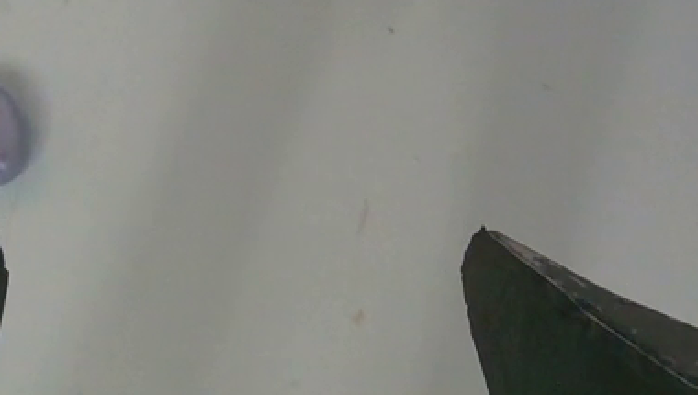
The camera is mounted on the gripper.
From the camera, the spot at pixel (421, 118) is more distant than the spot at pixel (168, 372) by 3 in.
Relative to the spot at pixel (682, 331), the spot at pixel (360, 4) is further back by 17 in.
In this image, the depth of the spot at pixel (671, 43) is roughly 23 in.
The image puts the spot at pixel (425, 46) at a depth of 21 in.
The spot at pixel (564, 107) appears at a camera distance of 21 in.
